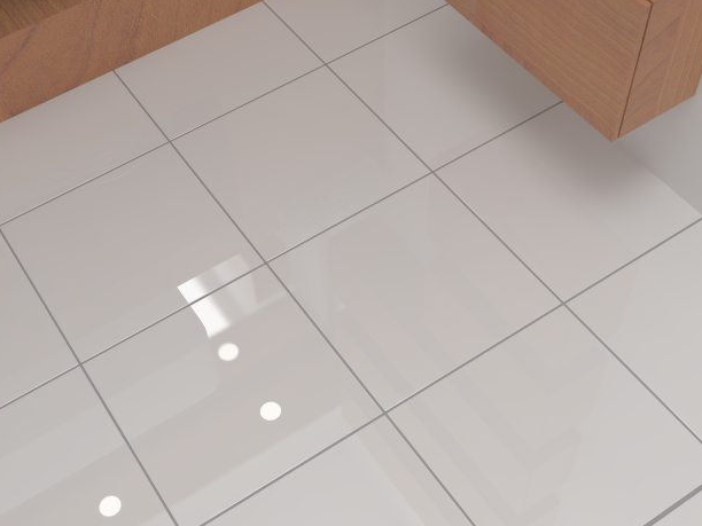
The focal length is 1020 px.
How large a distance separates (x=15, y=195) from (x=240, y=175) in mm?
392

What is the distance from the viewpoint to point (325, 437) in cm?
145

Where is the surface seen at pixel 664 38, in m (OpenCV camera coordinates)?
(0.42, -0.30, 1.38)

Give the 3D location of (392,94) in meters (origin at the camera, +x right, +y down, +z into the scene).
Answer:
(0.08, -0.31, 1.86)

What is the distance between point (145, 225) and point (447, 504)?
0.69 meters

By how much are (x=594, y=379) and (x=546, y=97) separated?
580 millimetres

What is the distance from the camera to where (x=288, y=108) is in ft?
6.06

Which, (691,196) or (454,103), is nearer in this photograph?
(691,196)

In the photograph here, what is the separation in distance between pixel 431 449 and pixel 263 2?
102 cm

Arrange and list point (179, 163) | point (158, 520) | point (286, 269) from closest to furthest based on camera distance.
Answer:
point (158, 520)
point (286, 269)
point (179, 163)

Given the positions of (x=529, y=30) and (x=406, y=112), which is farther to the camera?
(x=406, y=112)

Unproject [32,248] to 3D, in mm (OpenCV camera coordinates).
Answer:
(-530, -25, 1673)

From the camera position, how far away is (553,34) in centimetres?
149

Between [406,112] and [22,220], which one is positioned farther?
[406,112]

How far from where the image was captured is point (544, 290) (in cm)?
159

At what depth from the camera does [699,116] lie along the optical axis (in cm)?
156

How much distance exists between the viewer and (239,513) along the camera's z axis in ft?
4.53

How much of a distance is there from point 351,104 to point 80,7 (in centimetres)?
51

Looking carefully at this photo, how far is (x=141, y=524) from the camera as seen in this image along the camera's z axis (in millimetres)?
1375

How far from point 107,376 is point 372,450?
418 millimetres

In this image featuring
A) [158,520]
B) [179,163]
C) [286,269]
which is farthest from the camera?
[179,163]

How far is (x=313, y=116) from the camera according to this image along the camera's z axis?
1833 millimetres

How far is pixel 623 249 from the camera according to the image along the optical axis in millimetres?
1630
